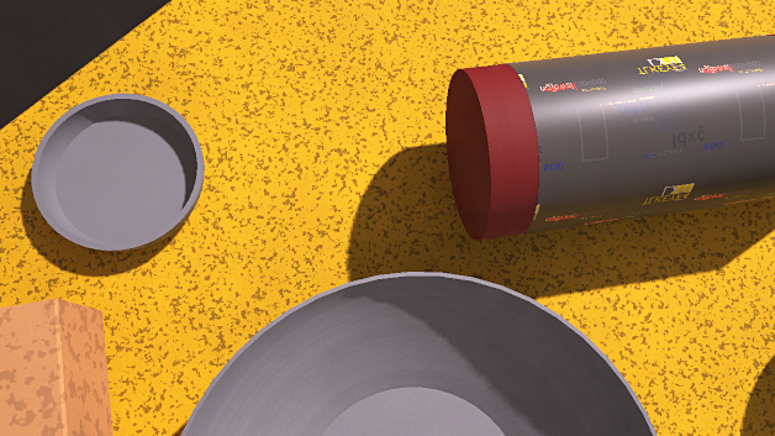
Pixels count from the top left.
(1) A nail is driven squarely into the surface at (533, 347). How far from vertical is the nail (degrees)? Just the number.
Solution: 46
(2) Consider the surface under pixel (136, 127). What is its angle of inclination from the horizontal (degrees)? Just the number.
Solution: 0
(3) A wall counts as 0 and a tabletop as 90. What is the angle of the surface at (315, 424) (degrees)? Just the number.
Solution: 56
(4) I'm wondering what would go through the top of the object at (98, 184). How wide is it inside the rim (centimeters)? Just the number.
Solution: 5.5
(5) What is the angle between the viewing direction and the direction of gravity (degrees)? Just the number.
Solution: 16
